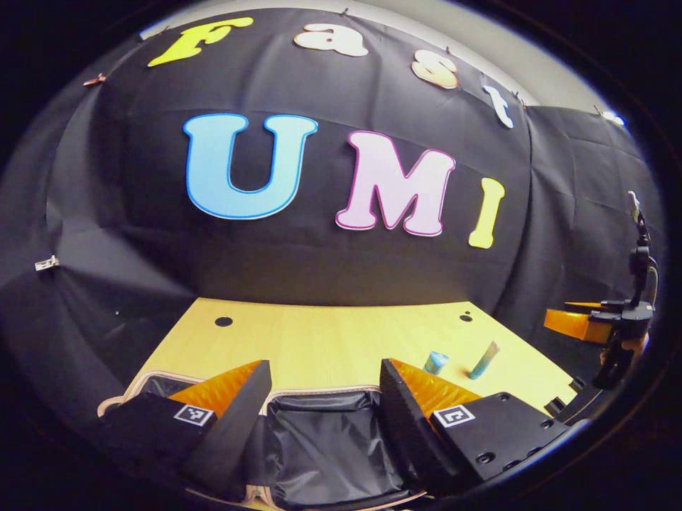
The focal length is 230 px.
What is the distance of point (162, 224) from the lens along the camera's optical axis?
19.29 inches

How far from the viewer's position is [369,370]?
0.484 metres

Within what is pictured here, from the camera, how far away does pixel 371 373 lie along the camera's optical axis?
47.3 cm

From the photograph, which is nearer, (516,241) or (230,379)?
(230,379)

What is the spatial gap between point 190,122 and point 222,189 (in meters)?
0.243

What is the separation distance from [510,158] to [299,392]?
3.655ft

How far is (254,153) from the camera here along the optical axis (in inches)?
19.00

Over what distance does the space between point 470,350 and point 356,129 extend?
2.608 ft

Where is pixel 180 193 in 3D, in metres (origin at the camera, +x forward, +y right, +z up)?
(0.466, -0.409, 0.185)

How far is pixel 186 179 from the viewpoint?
448mm

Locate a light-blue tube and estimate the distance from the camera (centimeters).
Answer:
[484,360], 42.0 centimeters

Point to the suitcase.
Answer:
(327,448)

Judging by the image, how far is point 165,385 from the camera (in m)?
0.246

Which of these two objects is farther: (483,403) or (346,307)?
(346,307)

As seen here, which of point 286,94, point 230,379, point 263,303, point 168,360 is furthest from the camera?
point 263,303

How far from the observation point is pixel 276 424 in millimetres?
267

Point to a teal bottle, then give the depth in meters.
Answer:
(435,363), 0.384 meters

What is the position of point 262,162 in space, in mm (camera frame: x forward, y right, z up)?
(497, -189, 260)

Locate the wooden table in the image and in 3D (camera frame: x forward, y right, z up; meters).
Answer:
[327, 341], at (0.589, -0.035, -0.265)

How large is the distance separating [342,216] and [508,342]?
0.756 m

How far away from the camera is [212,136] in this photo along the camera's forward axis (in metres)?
0.425
